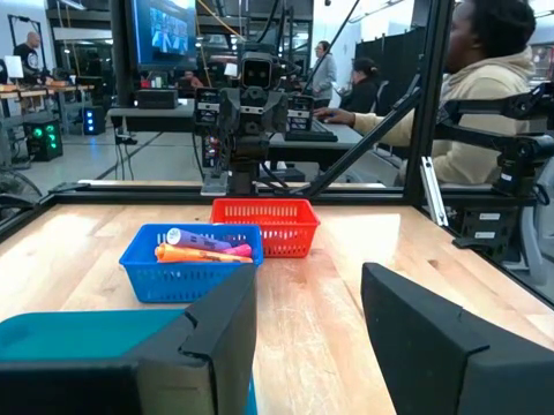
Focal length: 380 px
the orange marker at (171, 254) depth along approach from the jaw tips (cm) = 27.0
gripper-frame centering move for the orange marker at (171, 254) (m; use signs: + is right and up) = (-0.119, -0.128)
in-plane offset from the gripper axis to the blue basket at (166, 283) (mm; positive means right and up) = (-121, -151)
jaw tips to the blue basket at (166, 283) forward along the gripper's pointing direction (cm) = 24.8
